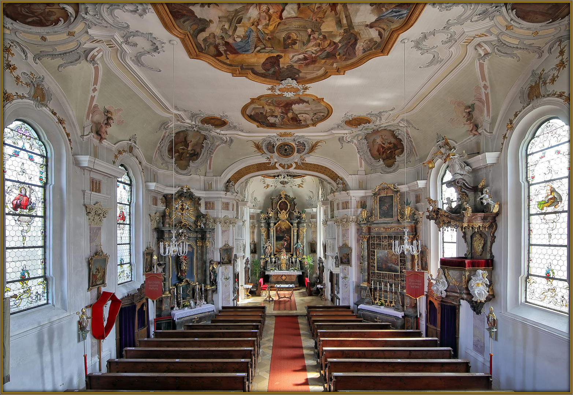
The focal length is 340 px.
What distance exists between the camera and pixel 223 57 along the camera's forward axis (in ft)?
30.3

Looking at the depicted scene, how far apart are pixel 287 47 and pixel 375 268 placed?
464 inches

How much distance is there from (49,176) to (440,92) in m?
11.7

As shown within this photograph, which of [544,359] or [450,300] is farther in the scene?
[450,300]

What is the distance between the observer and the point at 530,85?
830 centimetres

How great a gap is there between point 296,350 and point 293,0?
11586 millimetres

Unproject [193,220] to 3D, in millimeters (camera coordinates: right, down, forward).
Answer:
(-4496, 1106, 16672)

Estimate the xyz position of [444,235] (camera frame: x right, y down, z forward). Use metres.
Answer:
(6.09, 1.46, 13.28)

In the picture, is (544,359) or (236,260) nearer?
(544,359)

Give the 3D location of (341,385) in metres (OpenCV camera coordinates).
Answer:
(1.24, 4.25, 7.79)

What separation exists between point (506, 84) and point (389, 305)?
35.0ft

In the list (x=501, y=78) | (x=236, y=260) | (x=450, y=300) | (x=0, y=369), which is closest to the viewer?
(x=0, y=369)

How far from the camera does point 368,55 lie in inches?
361

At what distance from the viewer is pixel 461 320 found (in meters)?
11.3

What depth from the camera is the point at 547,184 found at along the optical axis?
27.0 feet

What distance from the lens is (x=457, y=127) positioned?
455 inches

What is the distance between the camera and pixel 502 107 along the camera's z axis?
30.9ft

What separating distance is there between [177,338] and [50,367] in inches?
156

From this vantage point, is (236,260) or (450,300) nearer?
(450,300)

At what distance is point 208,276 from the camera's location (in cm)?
1716

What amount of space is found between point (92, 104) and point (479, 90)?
1114 cm

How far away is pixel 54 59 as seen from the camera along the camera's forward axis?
814 centimetres

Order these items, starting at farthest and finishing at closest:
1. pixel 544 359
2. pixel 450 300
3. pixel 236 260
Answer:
pixel 236 260 → pixel 450 300 → pixel 544 359
